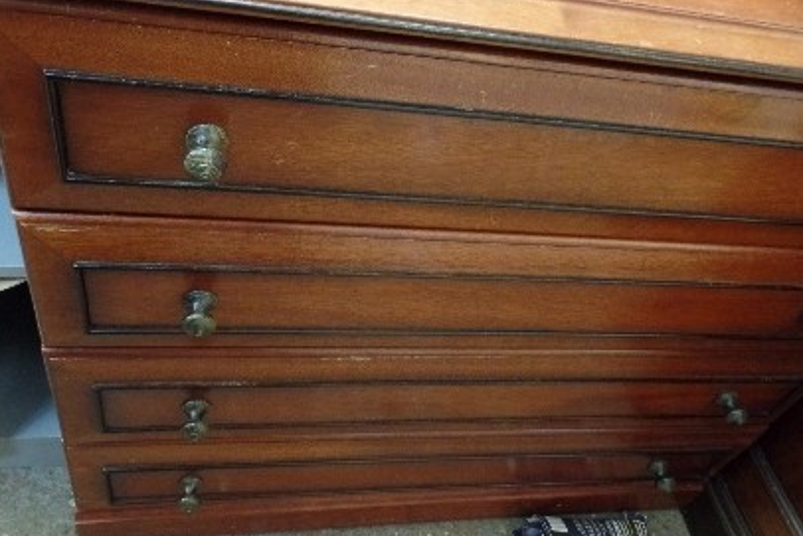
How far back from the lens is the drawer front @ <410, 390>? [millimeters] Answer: 941 mm
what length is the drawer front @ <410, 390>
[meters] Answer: 0.74 m
